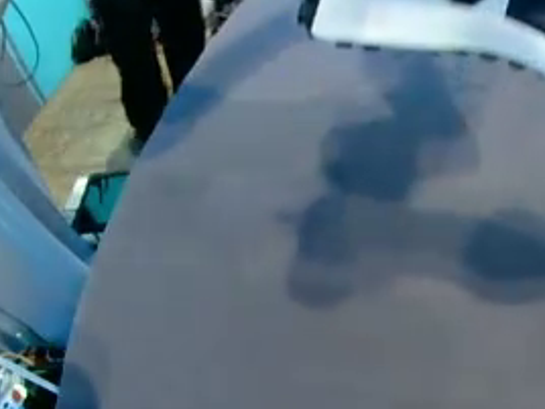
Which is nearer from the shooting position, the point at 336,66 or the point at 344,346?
the point at 344,346

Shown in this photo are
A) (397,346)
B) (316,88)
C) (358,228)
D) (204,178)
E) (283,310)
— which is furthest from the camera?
(316,88)

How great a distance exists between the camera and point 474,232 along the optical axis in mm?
415

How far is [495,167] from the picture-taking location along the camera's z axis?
460 mm

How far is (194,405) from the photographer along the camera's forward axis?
38.3cm

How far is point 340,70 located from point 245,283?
0.345 meters

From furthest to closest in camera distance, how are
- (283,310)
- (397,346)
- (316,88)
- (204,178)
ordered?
1. (316,88)
2. (204,178)
3. (283,310)
4. (397,346)

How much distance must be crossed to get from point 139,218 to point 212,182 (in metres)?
0.103

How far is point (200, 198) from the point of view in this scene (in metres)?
0.522

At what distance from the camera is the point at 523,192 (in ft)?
1.417

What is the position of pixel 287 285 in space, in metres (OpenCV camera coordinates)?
(0.015, 0.081, 0.429)

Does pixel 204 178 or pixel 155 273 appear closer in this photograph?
pixel 155 273

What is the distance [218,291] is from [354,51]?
1.349 feet

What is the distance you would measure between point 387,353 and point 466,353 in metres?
0.076

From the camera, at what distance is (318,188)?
0.491 meters

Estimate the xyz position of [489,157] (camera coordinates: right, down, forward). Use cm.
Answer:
(25.3, -6.5, 47.0)

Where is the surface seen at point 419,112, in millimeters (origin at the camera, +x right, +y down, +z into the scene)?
(182, -124, 532)

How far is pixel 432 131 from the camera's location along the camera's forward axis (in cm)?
50.9

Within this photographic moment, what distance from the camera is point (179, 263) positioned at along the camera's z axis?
0.477m

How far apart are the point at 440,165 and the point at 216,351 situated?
1.055 ft

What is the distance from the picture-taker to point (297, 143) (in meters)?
0.538

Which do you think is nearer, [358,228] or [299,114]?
[358,228]

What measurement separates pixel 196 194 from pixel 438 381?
0.352 metres
